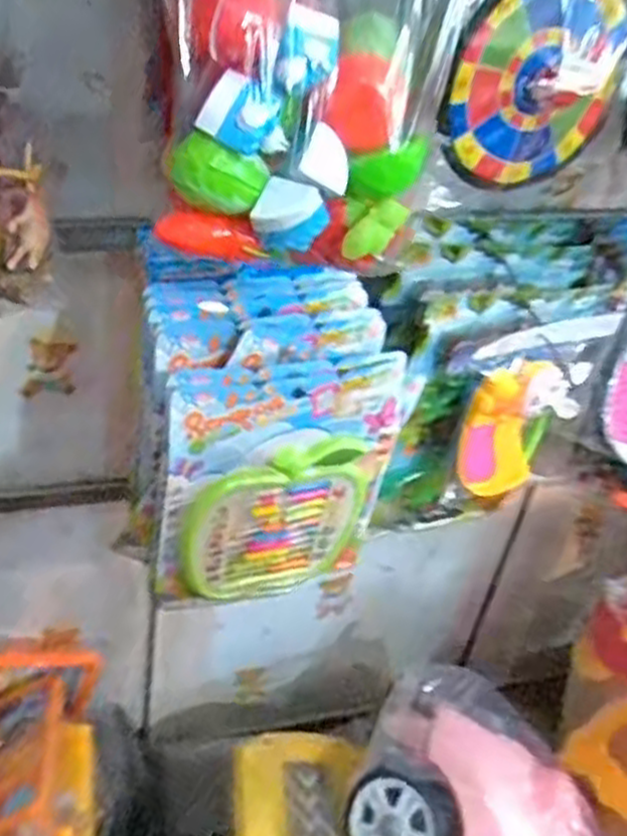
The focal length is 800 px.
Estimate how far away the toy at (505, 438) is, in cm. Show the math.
Opposite edges: (557, 364), (462, 490)
Physical span ≈ 17.4 cm
Apparent span = √((557 − 462)² + (490 − 364)²) = 158 px
Depth = focal length × physical span / apparent span = 800 × 17.4 / 158 = 88.1 cm
